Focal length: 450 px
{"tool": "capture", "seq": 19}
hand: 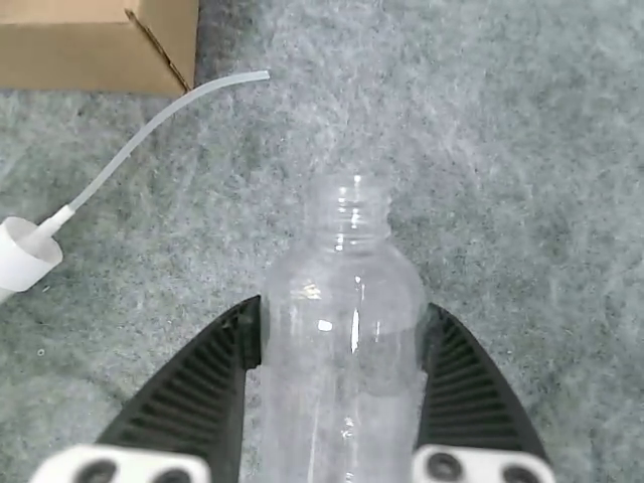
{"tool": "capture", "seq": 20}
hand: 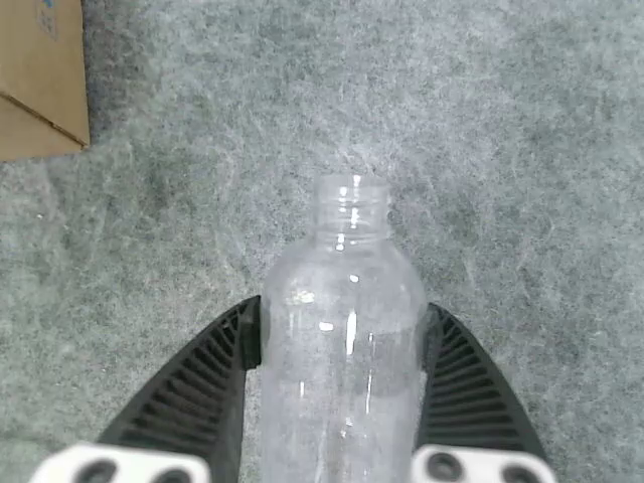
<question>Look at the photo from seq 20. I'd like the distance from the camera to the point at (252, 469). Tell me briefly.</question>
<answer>Depth: 16.4 centimetres.</answer>
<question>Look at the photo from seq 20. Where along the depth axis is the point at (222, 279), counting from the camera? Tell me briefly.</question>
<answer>17.7 centimetres.</answer>
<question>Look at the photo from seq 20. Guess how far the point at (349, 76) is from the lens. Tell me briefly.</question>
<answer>18.5 centimetres, roughly.</answer>
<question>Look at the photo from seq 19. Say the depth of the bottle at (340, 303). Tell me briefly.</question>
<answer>12.6 centimetres, roughly.</answer>
